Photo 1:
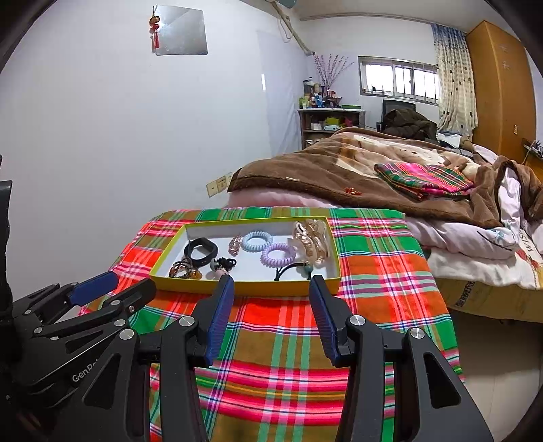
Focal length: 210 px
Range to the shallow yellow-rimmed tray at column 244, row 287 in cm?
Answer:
Roughly 26.3 centimeters
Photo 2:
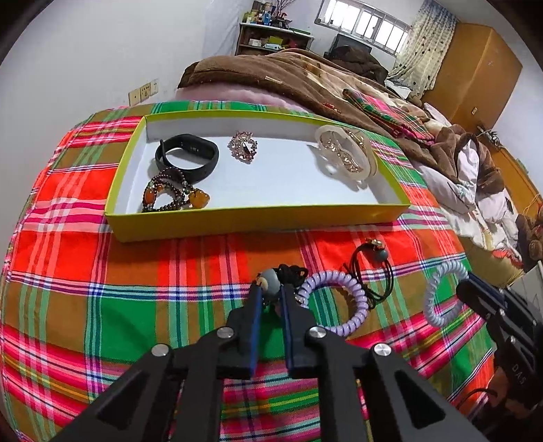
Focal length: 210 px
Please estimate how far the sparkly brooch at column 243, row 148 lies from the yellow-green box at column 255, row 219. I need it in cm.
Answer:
Roughly 10.8 centimeters
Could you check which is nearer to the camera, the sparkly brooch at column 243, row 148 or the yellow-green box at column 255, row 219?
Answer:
The yellow-green box
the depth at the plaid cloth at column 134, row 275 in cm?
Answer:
Roughly 12.4 centimeters
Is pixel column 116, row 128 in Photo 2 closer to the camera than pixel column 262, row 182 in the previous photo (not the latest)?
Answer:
Yep
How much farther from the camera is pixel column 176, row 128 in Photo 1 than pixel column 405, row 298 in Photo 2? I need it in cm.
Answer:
81.9 centimeters
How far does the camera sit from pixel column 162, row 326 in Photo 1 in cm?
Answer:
Roughly 23.7 centimeters
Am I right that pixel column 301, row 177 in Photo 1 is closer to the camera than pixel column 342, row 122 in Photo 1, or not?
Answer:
Yep
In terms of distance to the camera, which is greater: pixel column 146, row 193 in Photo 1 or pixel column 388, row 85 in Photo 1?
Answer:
Pixel column 388, row 85 in Photo 1
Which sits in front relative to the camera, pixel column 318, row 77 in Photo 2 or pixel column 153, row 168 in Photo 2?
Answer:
Pixel column 153, row 168 in Photo 2
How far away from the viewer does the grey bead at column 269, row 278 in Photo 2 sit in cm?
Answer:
Roughly 12.7 centimeters
